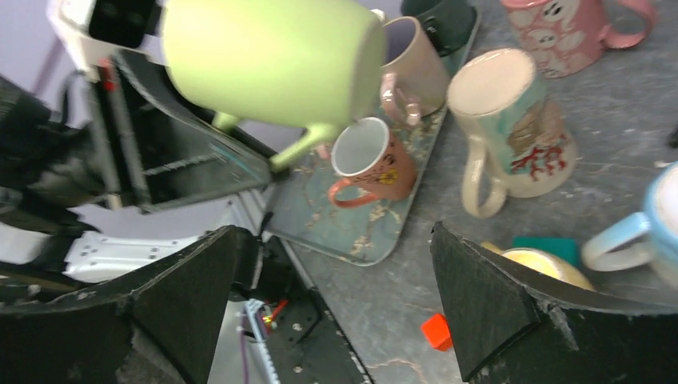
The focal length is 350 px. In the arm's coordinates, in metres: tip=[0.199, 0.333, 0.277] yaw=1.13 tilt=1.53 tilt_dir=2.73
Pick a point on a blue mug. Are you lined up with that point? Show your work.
Blue mug: at (651, 224)
Where the gripper would land if it went straight down: (510, 344)
Offset right in the image: about 0.126 m
Offset up in the image: about 0.044 m
Image right, in the arm's axes = (cos(yaw), sin(yaw)) = (cos(1.13), sin(1.13)) = (0.427, 0.904)
Image up, in the arm's axes = (-sin(yaw), cos(yaw)) = (-0.904, 0.427)
Move = offset right * image right + offset up * image up = 0.126 * (0.427, 0.904) + 0.044 * (-0.904, 0.427) = (0.014, 0.133) m
New position = tip + move = (0.199, 0.333) + (0.014, 0.133) = (0.213, 0.466) m
Distance to move = sqrt(0.014^2 + 0.133^2) = 0.134 m
Lined up (within 0.02 m)? 0.134 >= 0.02, so no
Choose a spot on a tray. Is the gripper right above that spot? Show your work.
Tray: at (354, 235)
Where the gripper would land if it went straight down: (510, 344)
Offset right in the image: about -0.167 m
Offset up in the image: about 0.169 m
Image right, in the arm's axes = (cos(yaw), sin(yaw)) = (cos(1.13), sin(1.13)) = (0.427, 0.904)
Image up, in the arm's axes = (-sin(yaw), cos(yaw)) = (-0.904, 0.427)
Move = offset right * image right + offset up * image up = -0.167 * (0.427, 0.904) + 0.169 * (-0.904, 0.427) = (-0.224, -0.079) m
New position = tip + move = (0.199, 0.333) + (-0.224, -0.079) = (-0.025, 0.254) m
Distance to move = sqrt((-0.224)^2 + (-0.079)^2) = 0.238 m
Lined up (within 0.02 m)? 0.238 >= 0.02, so no
